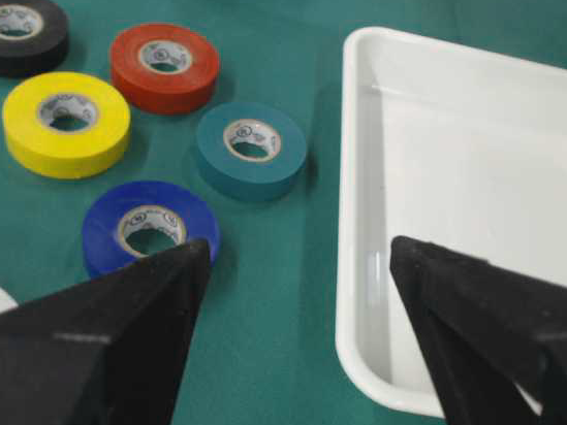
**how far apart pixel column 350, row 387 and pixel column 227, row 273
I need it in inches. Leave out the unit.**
3.6

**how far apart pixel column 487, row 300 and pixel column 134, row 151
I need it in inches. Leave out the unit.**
13.7

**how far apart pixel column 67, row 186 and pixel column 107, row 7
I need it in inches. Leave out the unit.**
7.1

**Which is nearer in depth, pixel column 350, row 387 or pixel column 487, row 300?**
pixel column 487, row 300

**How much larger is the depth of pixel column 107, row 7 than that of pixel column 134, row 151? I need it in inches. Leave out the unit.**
3.3

